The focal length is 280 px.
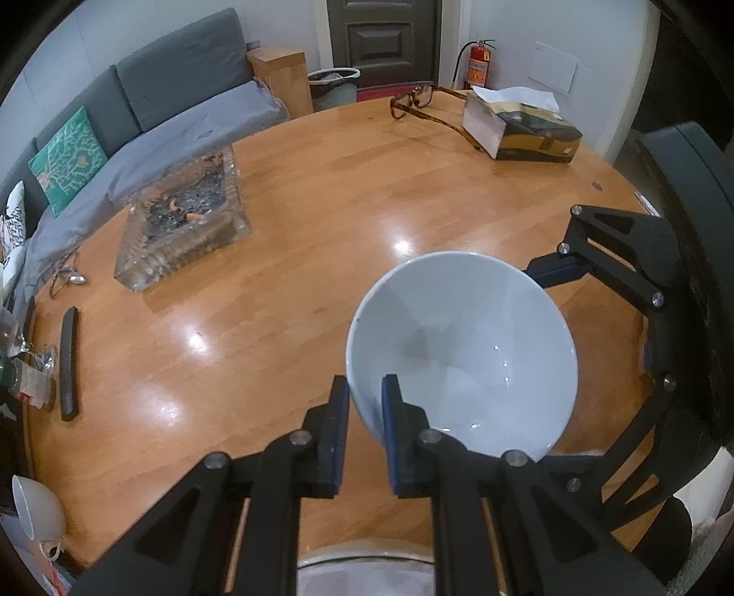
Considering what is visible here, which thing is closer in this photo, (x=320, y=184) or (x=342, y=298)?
(x=342, y=298)

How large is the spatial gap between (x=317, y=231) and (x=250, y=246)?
65 mm

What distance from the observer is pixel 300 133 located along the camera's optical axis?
346 mm

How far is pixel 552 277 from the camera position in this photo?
13.4 cm

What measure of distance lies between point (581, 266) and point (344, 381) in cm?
13.9

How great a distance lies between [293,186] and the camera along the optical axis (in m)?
0.28

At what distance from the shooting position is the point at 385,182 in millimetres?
274

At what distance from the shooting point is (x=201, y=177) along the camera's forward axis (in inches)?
10.87

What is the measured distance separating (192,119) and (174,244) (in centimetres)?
102.8

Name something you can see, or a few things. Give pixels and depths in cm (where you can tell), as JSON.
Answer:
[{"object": "tissue box", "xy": [519, 131], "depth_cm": 25.0}, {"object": "glass ashtray", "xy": [184, 225]}, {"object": "black remote", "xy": [69, 362]}, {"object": "round wooden table", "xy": [321, 193], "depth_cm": 27.1}, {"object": "white bowl", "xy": [464, 353], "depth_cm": 16.7}, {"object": "white cup", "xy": [37, 514]}]

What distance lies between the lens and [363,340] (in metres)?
0.13

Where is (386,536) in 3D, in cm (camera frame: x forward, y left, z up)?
(13.0, -1.2, -13.7)

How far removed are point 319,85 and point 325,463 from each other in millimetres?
1361

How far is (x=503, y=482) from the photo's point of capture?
0.199 ft

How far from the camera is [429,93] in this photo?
36.9 cm

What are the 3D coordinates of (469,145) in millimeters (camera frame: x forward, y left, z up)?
(314, -140, 223)

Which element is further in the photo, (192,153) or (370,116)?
(192,153)

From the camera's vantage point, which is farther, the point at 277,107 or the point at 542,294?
the point at 277,107
